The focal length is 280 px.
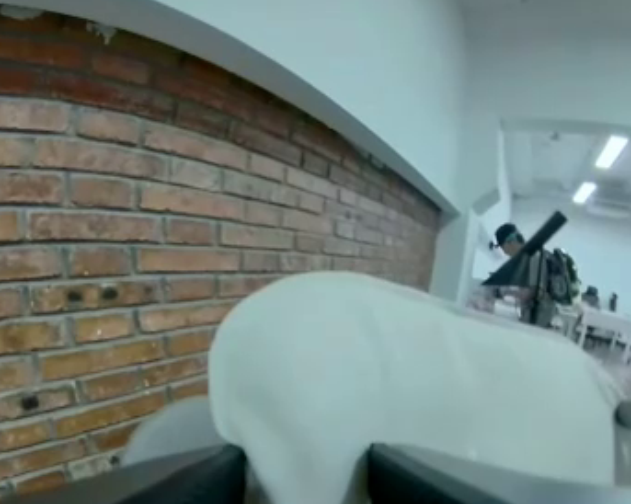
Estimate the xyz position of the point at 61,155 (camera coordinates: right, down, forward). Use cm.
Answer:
(-39.5, -17.6, 34.5)

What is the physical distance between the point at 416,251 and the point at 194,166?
132.9 centimetres

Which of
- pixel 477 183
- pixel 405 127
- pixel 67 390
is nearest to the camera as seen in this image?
pixel 67 390

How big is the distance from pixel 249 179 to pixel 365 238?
1.875 ft

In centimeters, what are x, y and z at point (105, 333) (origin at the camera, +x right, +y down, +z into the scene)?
(-38.0, 13.3, 40.7)

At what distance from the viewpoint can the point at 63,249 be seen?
355 mm

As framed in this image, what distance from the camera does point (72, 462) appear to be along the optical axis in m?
0.319

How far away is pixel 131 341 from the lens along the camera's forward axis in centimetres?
44.3

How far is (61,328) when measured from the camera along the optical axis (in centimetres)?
34.7

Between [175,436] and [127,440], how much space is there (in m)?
0.198

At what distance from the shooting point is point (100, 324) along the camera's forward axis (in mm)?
400

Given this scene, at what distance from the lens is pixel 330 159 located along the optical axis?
2.874 feet

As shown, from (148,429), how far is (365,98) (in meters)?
0.917

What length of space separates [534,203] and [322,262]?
588.0 cm

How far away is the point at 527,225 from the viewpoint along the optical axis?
4.824 m

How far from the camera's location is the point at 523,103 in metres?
1.610

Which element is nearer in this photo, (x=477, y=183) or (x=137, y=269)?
(x=137, y=269)

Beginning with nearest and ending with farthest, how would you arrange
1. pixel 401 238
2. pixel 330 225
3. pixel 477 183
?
pixel 330 225
pixel 401 238
pixel 477 183

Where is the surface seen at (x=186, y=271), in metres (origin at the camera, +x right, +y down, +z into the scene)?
(-0.264, 0.033, 0.536)

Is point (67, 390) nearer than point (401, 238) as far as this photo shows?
Yes

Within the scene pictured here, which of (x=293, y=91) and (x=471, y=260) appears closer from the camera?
(x=293, y=91)

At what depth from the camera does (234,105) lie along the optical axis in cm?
59.4

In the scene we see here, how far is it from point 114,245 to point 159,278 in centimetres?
10.5
